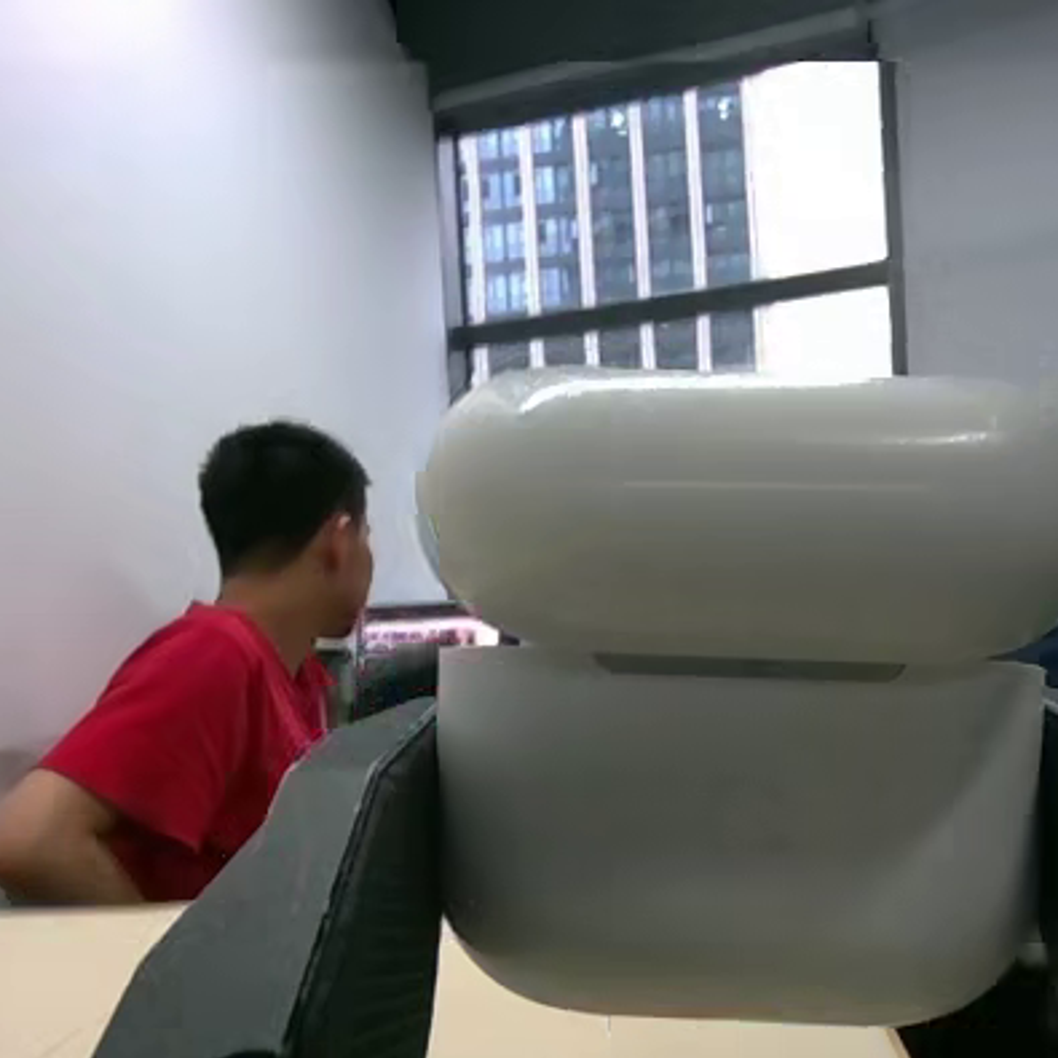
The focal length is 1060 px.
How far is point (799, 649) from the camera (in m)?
0.082
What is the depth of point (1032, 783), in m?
0.088
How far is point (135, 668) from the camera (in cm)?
98.7
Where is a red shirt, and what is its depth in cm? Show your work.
Location: (202, 721)
Edge pixels: (109, 843), (271, 647)
Span in pixels = sqrt((271 - 109)**2 + (843 - 647)**2) = 254 px
Actual span ~ 23.1 cm
Distance = focal length * actual span / span in pixels = 1060 * 23.1 / 254 = 96.4 cm
